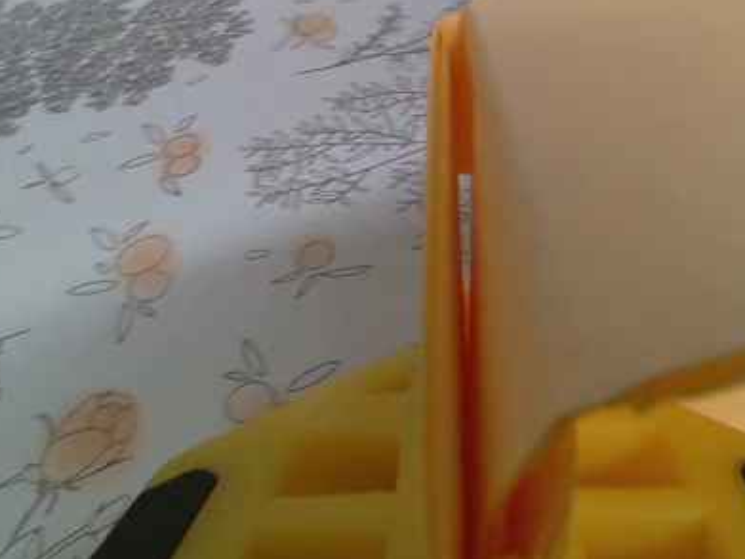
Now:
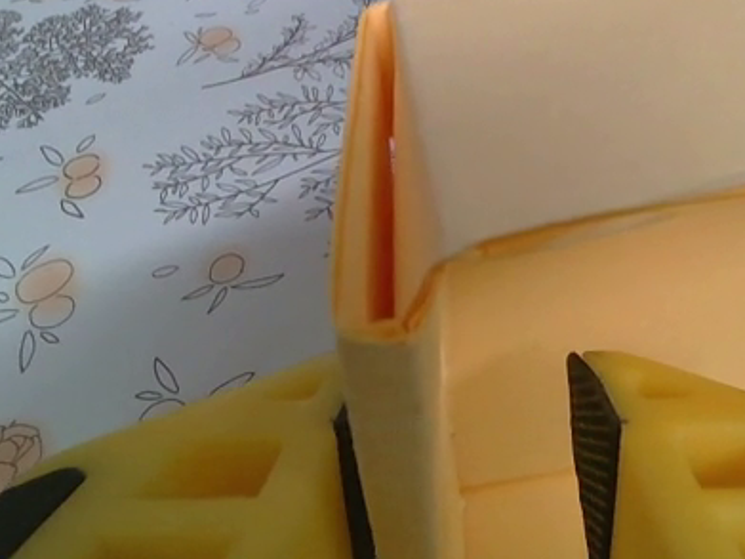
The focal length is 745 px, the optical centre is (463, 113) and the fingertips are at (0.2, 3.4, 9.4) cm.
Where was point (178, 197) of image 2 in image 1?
[271, 181]
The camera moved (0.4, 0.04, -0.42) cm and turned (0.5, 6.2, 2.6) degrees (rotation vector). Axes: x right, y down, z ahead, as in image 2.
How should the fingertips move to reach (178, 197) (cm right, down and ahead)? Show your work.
Same point in image 1: (271, 181)
Lens distortion: small
Without the rotation = (271, 181) rotated by (-0.5, -6.2, -2.6) degrees = (186, 201)
Disparity in x = 186 - 178 = 8 px, too small to triangulate
Estimated depth ≈ 19.2 cm
Right of the camera = (x - centre x) × depth / focal length = (178 - 463) × 19.2 / 745 = -7.3 cm
Down from the camera = (y - centre y) × depth / focal length = (197 - 113) × 19.2 / 745 = 2.2 cm
From the fingertips = (right, down, depth) - fingertips = (-7.3, 2.2, 19.2) - (0.2, 3.4, 9.4) = (-7.5, -1.2, 9.8) cm
Between the fingers? no
